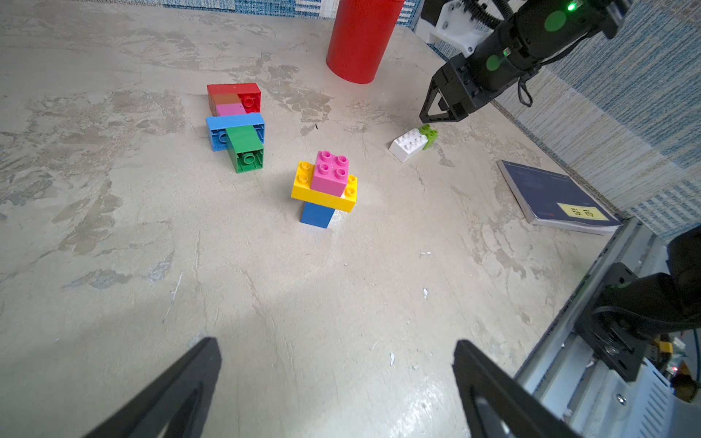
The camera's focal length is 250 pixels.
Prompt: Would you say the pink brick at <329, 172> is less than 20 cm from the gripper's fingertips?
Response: Yes.

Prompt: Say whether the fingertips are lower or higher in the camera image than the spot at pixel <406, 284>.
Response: Lower.

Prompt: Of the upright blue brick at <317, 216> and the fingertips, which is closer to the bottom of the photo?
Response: The fingertips.

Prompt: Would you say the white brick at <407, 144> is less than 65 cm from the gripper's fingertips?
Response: Yes.

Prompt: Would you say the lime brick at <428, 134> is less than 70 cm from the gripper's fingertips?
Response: Yes.

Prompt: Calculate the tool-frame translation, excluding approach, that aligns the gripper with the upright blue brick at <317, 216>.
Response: Left 2.5 cm / down 3.6 cm.

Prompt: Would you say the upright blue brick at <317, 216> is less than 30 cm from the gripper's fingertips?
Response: Yes.

